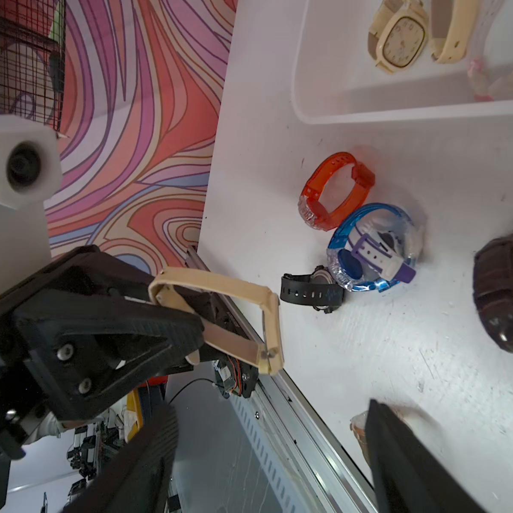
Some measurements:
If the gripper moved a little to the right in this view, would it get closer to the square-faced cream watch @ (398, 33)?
Yes.
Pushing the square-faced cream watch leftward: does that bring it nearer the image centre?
Yes.
